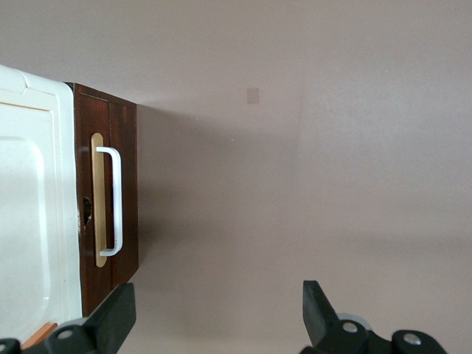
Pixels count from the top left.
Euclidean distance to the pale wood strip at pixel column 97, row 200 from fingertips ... 33.0 cm
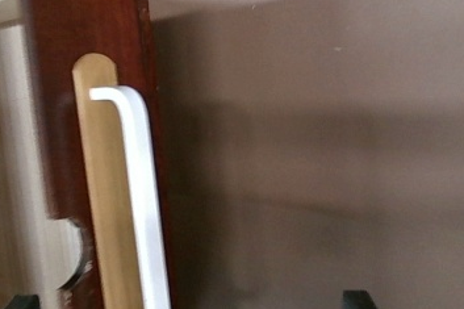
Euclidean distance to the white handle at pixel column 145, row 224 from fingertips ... 11.6 cm
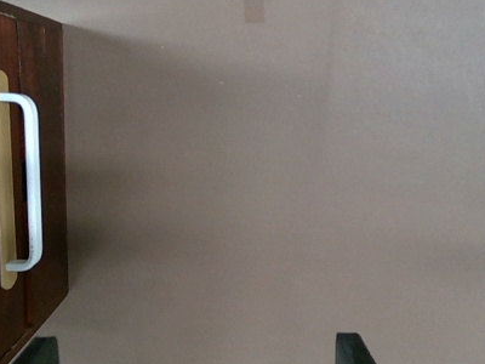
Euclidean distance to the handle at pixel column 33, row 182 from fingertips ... 33.0 cm
